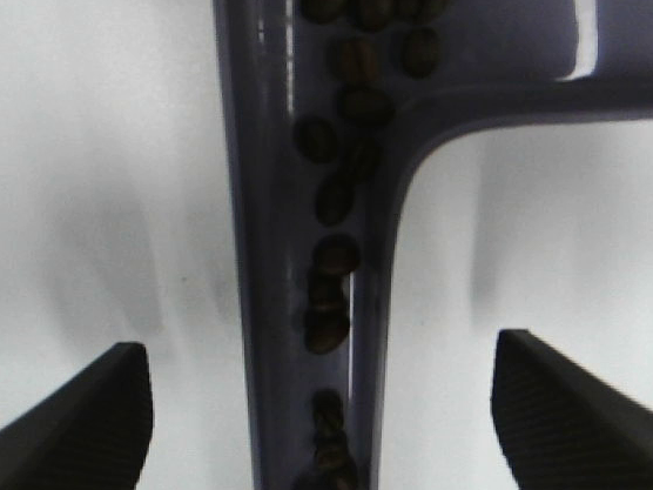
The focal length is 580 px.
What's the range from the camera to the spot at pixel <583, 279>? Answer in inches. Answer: It's roughly 5 in from the lens.
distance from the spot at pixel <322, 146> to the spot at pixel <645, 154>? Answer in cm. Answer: It's about 7 cm.
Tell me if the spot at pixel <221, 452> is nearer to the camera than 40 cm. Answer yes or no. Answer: yes
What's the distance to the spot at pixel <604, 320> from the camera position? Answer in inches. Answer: Maybe 6 in.
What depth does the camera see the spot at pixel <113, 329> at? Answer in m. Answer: Estimated at 0.14 m.
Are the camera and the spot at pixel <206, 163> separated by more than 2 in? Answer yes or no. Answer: yes
